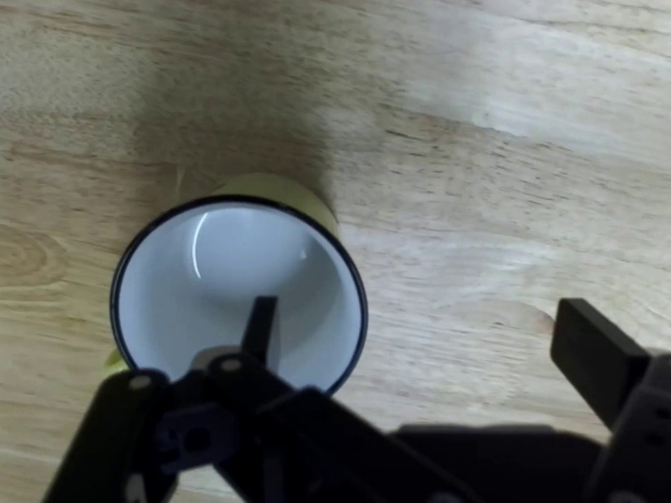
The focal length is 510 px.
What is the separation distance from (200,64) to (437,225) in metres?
0.143

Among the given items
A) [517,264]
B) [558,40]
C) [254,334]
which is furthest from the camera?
[517,264]

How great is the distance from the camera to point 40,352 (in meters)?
0.288

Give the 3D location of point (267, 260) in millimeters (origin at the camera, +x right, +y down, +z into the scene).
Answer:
(-36, 5, 268)

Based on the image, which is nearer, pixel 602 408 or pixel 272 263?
pixel 602 408

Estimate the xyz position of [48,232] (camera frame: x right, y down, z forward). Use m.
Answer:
(-0.151, -0.010, 0.267)

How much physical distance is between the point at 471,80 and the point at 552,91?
0.041 metres

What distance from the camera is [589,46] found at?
24.8cm

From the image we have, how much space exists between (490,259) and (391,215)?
6.0 cm

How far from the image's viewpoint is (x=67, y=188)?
0.260 metres

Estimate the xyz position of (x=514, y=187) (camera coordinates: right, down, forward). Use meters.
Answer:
(0.093, -0.033, 0.268)

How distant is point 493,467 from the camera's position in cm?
8.7

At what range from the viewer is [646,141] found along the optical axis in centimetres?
26.3

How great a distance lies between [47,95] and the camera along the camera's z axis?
0.806ft

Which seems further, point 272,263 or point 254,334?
point 272,263

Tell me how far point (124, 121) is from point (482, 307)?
213mm

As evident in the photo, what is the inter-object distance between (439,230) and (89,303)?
19.5 cm

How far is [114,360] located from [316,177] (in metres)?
0.129

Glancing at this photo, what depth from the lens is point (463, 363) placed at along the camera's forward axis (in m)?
0.300

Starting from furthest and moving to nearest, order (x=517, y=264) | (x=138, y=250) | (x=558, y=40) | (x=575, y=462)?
1. (x=517, y=264)
2. (x=558, y=40)
3. (x=138, y=250)
4. (x=575, y=462)

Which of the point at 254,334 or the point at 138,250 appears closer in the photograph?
the point at 254,334

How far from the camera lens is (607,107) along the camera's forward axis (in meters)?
0.257

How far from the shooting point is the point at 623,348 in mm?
128
